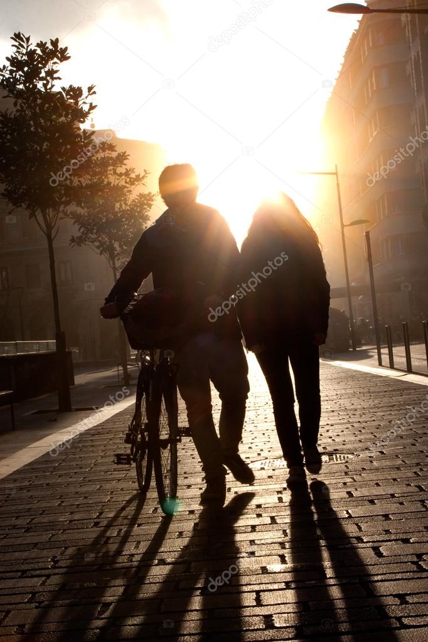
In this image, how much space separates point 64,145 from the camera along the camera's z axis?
1603cm

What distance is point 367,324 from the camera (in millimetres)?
50375

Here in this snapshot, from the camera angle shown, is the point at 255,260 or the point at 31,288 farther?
the point at 31,288

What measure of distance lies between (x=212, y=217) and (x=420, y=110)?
52.0 meters

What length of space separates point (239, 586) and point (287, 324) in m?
2.46

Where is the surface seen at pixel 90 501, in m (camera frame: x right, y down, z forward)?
(-0.82, 1.21, 6.28)

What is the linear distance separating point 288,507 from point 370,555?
1.29 m

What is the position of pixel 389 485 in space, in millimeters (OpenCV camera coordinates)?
(1101, 1032, 5906)

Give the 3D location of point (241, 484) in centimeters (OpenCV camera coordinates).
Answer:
(19, 112, 643)

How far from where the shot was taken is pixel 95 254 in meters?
67.9

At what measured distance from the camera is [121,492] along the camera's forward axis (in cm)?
655

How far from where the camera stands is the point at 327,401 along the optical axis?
13.0 meters

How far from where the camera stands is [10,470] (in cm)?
838

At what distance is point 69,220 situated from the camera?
2562 inches

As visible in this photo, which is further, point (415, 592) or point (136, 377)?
point (136, 377)

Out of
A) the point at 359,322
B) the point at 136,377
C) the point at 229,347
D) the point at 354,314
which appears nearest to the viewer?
the point at 229,347

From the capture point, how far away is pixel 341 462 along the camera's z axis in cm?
700

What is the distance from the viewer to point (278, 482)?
6395 millimetres

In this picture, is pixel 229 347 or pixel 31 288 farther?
pixel 31 288

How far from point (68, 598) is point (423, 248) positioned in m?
60.3

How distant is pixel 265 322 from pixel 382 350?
31152 mm

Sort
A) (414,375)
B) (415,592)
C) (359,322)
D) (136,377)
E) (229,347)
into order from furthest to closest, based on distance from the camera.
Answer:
(359,322) → (136,377) → (414,375) → (229,347) → (415,592)

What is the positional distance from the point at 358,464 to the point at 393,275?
186 feet
